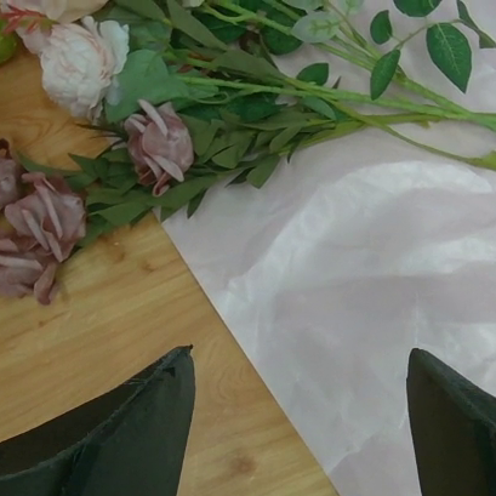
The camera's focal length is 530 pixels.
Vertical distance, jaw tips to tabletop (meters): 0.19
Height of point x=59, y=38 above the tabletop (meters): 0.06
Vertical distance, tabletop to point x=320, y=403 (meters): 0.00
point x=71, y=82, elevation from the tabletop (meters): 0.05
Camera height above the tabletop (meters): 0.34
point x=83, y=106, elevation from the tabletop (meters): 0.04
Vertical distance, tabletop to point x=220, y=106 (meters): 0.03
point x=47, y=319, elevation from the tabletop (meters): 0.00
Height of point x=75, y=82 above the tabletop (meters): 0.06
